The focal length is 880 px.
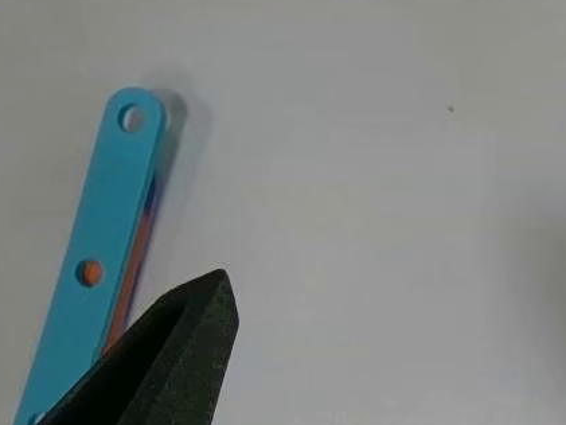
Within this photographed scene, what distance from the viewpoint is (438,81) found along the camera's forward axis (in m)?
0.274

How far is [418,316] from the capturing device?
0.262m

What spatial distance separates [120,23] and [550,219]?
0.522 ft

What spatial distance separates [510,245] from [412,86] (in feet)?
0.194

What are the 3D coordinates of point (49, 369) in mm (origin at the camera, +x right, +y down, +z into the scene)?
(-70, 50, 294)

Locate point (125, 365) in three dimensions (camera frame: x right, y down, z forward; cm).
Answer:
(-1.7, 1.8, 10.6)

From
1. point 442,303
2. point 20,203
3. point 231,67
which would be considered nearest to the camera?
point 442,303

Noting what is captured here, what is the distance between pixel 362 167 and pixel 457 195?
0.104ft

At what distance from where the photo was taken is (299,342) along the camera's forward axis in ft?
0.904

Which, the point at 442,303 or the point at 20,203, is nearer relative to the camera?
the point at 442,303

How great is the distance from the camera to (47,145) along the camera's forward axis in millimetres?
323

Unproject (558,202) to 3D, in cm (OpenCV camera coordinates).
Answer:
(8.1, -0.4, 25.2)

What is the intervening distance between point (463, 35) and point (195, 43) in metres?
0.089

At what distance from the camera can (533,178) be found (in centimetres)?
25.7

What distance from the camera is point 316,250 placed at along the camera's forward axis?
0.279 m

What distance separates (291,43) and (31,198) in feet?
0.332

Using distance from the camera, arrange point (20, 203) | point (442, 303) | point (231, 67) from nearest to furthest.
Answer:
point (442, 303) → point (231, 67) → point (20, 203)

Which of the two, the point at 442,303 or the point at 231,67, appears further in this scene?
the point at 231,67

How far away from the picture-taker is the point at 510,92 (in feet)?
0.869

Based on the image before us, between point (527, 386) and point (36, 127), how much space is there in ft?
0.611

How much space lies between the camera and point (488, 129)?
265 mm

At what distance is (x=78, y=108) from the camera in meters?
0.321

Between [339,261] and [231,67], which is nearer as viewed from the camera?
[339,261]
